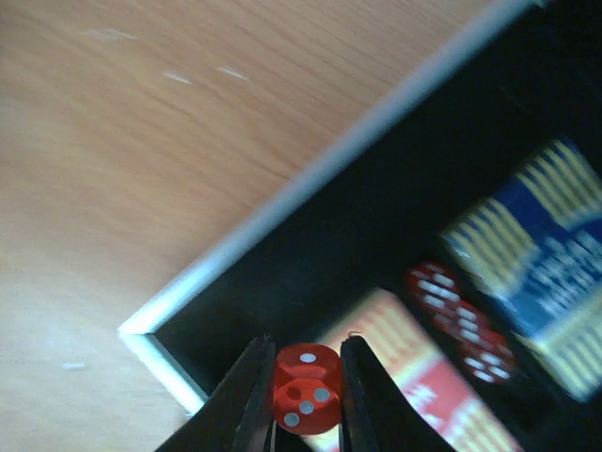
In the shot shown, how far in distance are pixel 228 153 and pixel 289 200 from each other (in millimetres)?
35

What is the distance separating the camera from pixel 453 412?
15.4 cm

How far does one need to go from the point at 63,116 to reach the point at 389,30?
15.3cm

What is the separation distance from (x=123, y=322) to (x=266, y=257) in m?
0.073

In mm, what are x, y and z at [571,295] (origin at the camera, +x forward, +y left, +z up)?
(152, -113, -29)

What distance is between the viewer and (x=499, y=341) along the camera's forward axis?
0.533 ft

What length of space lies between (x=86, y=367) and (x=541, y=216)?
21.1 cm

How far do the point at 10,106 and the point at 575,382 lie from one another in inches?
10.75

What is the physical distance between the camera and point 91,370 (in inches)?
6.66

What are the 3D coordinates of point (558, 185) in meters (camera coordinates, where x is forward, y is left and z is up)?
(0.150, -0.106, 0.016)

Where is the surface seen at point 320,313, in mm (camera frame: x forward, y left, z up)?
(165, -8, -39)

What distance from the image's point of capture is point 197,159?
0.547ft

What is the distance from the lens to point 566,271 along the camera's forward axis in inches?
5.97

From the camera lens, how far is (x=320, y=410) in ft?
0.260

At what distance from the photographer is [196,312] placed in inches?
6.50

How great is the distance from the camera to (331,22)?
167mm

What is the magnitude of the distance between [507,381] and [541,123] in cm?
11.8

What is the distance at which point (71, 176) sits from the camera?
0.164 m
